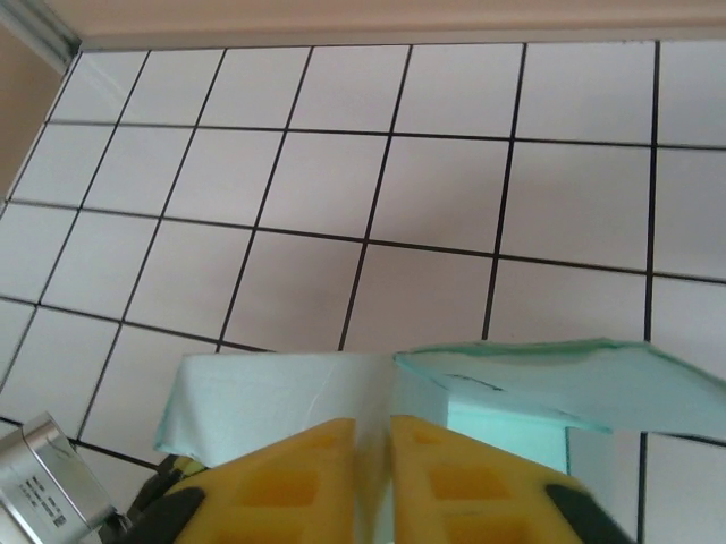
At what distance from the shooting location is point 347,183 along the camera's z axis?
0.377 meters

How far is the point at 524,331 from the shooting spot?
0.998ft

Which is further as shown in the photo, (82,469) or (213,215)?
(213,215)

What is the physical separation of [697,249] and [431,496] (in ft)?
1.047

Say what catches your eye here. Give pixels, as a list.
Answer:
- paper box [272, 398]

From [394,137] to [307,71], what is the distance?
0.400ft

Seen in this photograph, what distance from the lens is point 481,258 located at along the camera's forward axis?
1.076 ft

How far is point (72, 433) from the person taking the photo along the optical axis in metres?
0.359

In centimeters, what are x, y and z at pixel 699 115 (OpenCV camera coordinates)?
(24.6, -11.8, 32.5)

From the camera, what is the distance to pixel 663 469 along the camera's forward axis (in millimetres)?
259

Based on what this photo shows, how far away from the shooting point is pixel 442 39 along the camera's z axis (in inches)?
15.92

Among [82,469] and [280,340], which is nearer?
[82,469]

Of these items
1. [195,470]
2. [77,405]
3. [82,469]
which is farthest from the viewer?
[77,405]

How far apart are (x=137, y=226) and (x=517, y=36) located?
0.381 m

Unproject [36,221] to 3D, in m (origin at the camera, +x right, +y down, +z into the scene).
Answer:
(-0.331, -0.056, 0.450)

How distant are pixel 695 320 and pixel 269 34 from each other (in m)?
0.455

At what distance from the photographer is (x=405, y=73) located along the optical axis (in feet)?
1.324

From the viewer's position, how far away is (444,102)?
1.250 feet
